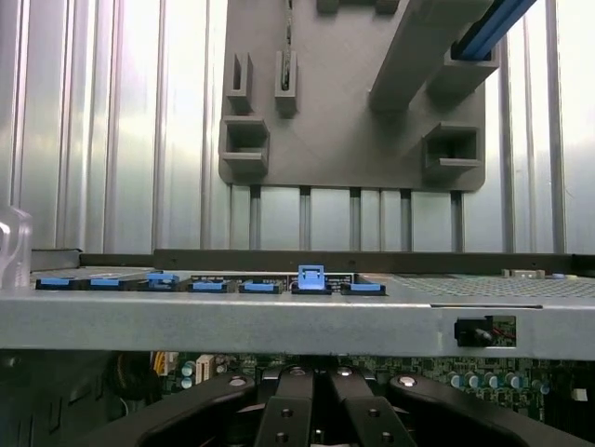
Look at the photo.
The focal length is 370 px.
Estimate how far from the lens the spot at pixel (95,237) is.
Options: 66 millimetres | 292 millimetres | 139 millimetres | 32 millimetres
292 millimetres
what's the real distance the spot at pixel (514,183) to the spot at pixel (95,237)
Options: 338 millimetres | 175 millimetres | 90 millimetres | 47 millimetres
338 millimetres
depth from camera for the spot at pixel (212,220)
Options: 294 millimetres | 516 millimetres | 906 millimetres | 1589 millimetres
294 millimetres
